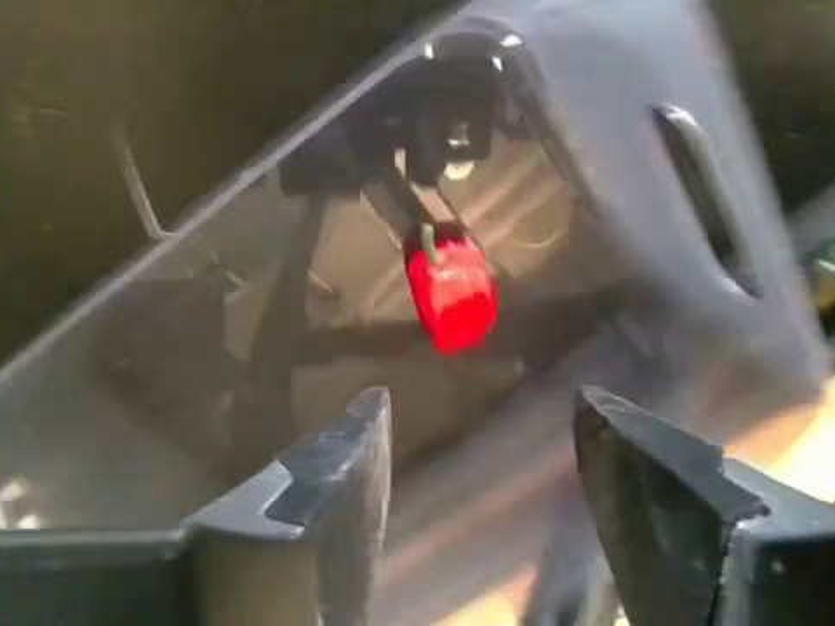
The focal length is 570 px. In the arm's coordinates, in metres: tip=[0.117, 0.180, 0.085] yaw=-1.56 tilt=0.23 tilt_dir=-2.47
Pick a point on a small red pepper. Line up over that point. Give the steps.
Small red pepper: at (447, 263)
Going straight down, the gripper lands at: (441, 247)
Gap right in the picture ~ 0.002 m
Gap up in the picture ~ -0.004 m
Picture right, in the arm's axes = (cos(yaw), sin(yaw)) = (cos(-1.56), sin(-1.56)) = (0.011, -1.000)
Picture up, in the arm's axes = (-sin(yaw), cos(yaw)) = (1.000, 0.011)
Move = gap right * picture right + gap up * picture up = 0.002 * (0.011, -1.000) + (-0.004) * (1.000, 0.011) = (-0.004, -0.002) m
New position = tip + move = (0.117, 0.180) + (-0.004, -0.002) = (0.113, 0.178) m
Length of the move = sqrt((-0.004)**2 + (-0.002)**2) = 0.004 m
Lined up before moving (within 0.02 m)? 0.004 < 0.02, so yes
